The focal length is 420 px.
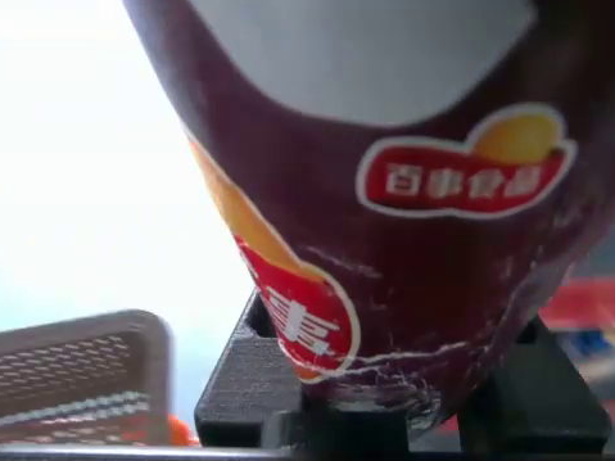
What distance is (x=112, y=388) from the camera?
0.382 metres

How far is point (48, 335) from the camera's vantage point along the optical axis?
1.124 feet

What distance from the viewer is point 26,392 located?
368mm

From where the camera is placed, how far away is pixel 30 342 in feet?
1.114

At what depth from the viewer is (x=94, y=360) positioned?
358 millimetres

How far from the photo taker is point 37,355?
13.54 inches

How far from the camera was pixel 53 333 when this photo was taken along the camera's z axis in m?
0.343

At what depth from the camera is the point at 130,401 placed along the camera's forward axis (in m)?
0.394
